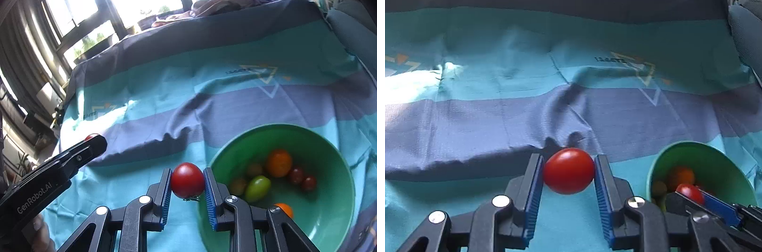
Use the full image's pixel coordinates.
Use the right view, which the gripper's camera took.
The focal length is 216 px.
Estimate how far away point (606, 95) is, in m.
0.42
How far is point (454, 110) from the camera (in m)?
0.31
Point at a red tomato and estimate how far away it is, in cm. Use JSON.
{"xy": [568, 171], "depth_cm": 10.8}
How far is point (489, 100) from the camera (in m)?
0.34
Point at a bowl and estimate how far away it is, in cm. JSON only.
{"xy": [725, 175], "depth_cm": 26.2}
